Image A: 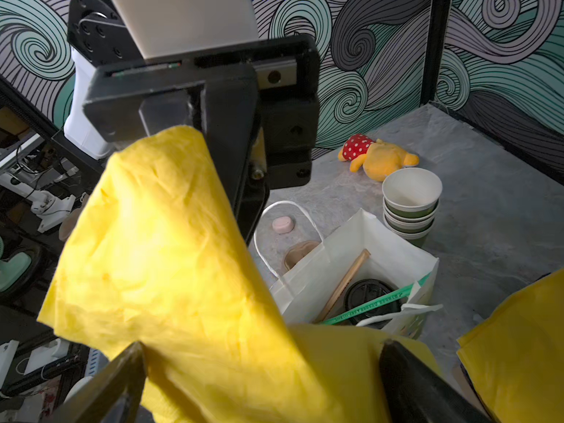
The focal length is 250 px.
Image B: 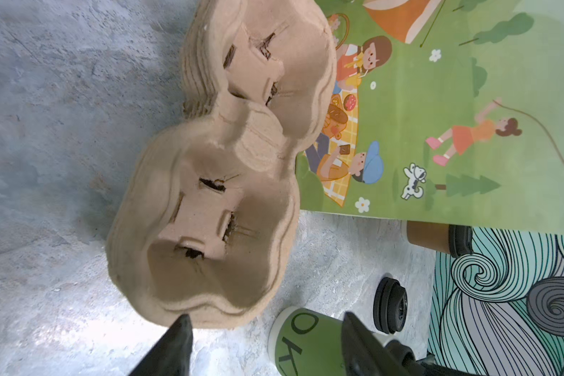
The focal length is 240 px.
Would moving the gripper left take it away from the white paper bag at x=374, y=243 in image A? Yes.
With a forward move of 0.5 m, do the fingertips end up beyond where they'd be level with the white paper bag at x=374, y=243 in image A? Yes.
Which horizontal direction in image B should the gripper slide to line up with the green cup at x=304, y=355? Right.
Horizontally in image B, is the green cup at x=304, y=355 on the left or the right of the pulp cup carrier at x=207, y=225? Right.
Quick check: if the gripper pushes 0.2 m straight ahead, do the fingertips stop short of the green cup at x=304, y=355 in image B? No.
